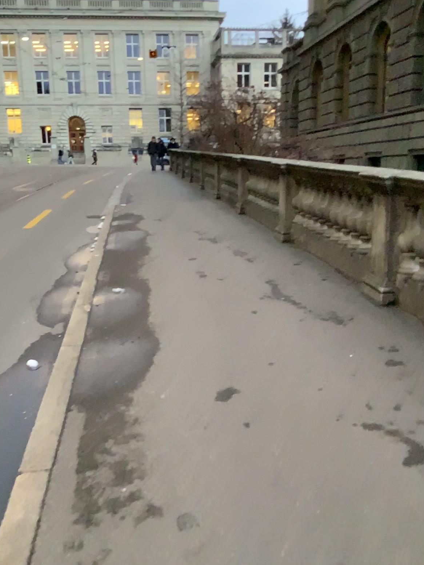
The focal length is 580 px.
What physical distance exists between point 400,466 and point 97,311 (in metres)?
3.10

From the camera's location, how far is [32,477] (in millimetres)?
2561

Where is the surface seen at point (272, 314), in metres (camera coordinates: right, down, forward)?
(0.48, 0.26, 4.63)

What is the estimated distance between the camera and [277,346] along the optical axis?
3.99 meters

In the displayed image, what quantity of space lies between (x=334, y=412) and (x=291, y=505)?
2.75 ft

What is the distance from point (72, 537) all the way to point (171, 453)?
661 millimetres

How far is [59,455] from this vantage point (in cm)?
272

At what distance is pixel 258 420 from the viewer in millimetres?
2989

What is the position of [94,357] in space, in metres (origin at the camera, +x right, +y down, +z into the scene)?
(-0.80, 0.52, 3.92)

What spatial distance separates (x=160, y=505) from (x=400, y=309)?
2.88 m

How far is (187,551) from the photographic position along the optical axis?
2059mm

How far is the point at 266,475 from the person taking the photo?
251cm

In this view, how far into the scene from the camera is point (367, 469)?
252 centimetres

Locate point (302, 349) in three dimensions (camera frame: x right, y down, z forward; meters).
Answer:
(0.61, 0.46, 3.92)

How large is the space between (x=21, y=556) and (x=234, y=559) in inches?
30.0

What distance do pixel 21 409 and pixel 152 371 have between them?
2.69ft

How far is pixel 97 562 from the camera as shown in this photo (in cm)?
202

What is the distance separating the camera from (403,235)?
4.56 meters
